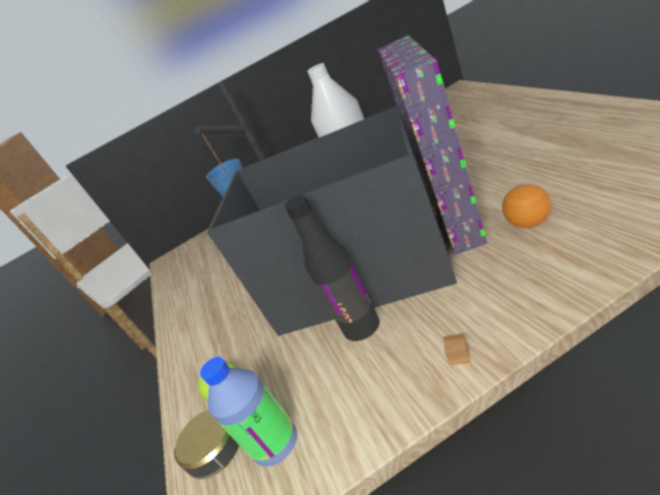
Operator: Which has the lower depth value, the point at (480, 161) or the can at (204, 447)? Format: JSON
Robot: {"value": "can at (204, 447)"}
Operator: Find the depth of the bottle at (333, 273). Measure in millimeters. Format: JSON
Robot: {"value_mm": 593}
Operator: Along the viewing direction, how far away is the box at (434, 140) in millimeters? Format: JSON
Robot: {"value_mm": 619}
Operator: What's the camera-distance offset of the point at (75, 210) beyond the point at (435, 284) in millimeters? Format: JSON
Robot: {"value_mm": 1273}
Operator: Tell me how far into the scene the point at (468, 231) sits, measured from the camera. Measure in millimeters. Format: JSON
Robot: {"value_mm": 701}
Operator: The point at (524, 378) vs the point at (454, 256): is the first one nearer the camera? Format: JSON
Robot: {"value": true}
